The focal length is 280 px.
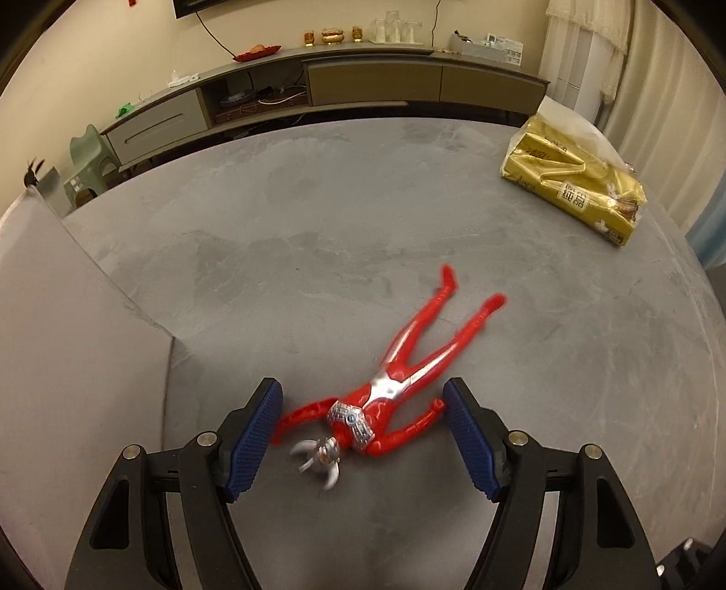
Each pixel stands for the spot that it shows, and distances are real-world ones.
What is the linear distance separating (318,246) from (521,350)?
0.433ft

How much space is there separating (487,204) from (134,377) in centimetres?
24.9

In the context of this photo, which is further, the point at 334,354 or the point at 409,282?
the point at 409,282

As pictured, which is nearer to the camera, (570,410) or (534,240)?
(570,410)

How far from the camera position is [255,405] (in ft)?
0.29

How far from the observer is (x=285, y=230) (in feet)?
0.59

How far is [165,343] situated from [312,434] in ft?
0.32

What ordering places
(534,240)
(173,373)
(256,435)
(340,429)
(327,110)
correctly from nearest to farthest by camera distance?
(256,435)
(340,429)
(173,373)
(534,240)
(327,110)

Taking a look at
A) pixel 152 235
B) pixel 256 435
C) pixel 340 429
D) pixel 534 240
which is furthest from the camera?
pixel 152 235

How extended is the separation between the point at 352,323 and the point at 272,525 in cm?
10.7

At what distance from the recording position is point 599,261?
16.3 centimetres

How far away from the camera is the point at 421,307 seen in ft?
0.48

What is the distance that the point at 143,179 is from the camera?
0.26m

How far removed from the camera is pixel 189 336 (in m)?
0.14

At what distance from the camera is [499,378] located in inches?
4.83

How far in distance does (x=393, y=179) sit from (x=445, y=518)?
0.22 metres

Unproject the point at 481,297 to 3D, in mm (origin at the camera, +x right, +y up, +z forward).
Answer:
(66, -1, 148)

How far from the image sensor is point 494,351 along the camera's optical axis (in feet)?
0.43

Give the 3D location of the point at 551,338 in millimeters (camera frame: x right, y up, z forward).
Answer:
(107, -23, 132)

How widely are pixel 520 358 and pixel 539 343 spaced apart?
0.055ft

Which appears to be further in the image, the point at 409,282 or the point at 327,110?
the point at 327,110

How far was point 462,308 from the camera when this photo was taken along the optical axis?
0.473 feet

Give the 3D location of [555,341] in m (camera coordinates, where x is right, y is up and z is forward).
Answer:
(0.109, -0.025, 0.131)
